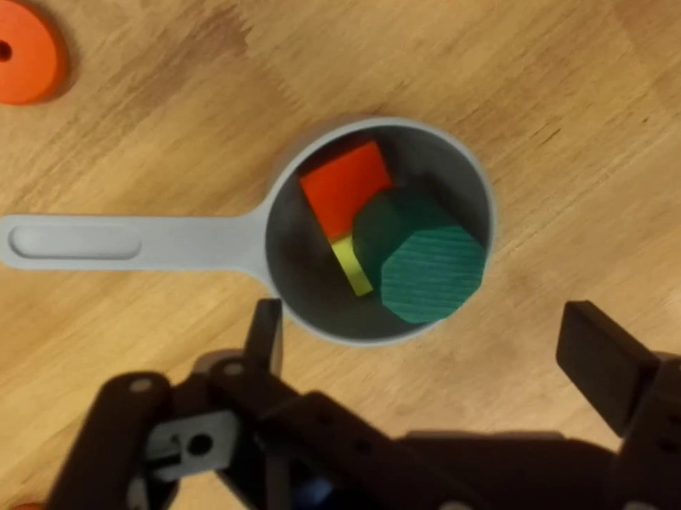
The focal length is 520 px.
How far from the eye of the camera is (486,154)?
9.51 inches

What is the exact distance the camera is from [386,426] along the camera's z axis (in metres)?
0.291

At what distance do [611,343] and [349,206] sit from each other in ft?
0.332

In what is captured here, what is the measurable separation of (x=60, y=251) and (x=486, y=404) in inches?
9.26

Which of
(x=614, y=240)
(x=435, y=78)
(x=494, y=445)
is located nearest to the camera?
(x=494, y=445)

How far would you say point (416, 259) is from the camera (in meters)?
0.170

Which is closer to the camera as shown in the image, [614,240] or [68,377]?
[68,377]

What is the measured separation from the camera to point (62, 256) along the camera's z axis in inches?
6.54

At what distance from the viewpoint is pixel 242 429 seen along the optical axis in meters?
0.105

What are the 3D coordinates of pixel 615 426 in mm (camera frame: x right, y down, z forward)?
(69, 43, 132)

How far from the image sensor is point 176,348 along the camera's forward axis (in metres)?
0.248

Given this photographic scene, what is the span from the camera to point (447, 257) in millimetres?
172

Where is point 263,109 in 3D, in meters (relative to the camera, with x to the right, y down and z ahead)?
(-0.032, -0.060, 0.215)

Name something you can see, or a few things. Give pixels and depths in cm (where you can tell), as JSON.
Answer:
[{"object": "yellow-green block", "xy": [353, 267]}, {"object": "table", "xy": [141, 123], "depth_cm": 20.8}, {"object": "larger dark green block", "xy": [431, 274], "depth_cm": 17.3}, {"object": "orange-red block", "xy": [345, 187], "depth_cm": 19.6}]

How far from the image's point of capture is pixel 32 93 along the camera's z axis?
0.187 m

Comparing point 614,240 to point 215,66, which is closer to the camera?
point 215,66

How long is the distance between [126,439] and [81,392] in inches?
7.18
